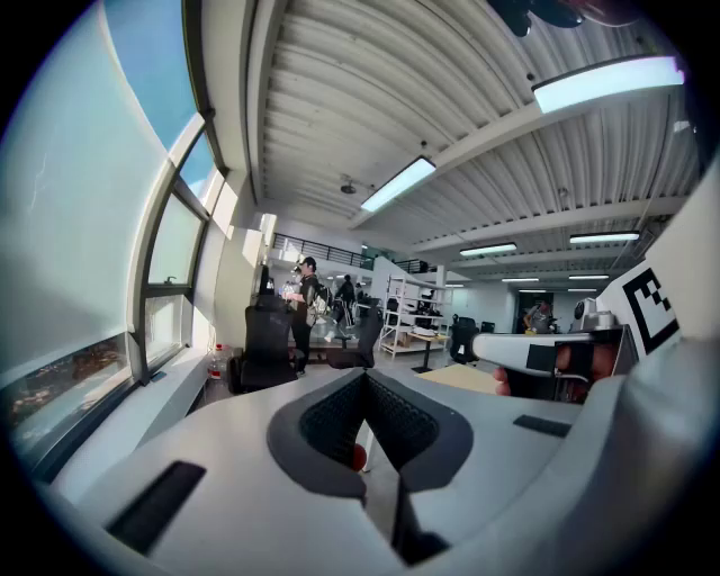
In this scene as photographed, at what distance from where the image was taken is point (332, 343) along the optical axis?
3360mm

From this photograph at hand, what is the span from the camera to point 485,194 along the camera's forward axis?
1.860 meters

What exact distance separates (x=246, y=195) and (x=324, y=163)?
1156 millimetres

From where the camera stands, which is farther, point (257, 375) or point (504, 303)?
point (504, 303)

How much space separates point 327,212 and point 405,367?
11.365ft

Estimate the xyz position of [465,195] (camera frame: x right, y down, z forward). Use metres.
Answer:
(1.450, -1.285, 2.011)

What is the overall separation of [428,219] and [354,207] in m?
1.372

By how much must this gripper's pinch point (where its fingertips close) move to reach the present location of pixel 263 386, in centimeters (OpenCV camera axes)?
(-79.7, 75.4, 104.5)

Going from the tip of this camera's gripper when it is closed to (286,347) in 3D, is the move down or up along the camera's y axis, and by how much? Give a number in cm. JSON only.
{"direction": "down", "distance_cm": 59.2}

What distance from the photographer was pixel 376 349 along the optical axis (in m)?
4.042

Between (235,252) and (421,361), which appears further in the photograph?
(421,361)

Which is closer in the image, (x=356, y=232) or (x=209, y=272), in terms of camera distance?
(x=209, y=272)

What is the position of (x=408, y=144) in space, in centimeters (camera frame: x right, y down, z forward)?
(48.6, -146.4, 142.3)

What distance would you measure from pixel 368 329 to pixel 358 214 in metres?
2.131

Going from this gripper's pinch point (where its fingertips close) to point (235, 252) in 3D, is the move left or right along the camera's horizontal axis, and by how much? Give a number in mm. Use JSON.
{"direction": "left", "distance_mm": 1434}

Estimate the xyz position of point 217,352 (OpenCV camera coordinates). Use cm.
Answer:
(-154.6, 71.1, 144.9)

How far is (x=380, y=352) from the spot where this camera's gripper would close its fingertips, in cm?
409.2

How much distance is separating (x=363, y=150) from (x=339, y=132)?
1.120 ft

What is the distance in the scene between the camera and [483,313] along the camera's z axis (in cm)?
467.0

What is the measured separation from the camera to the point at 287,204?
2.923 m

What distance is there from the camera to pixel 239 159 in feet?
4.530

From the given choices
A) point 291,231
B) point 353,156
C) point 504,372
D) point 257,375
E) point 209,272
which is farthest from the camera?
point 291,231

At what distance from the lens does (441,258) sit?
4546 millimetres

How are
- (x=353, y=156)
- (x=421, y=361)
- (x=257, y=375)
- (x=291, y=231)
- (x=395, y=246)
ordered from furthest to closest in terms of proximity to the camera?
(x=291, y=231) > (x=395, y=246) > (x=421, y=361) > (x=353, y=156) > (x=257, y=375)

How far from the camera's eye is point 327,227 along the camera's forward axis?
3.327 m

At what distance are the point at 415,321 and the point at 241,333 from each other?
4205 millimetres

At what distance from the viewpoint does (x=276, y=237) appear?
16.160ft
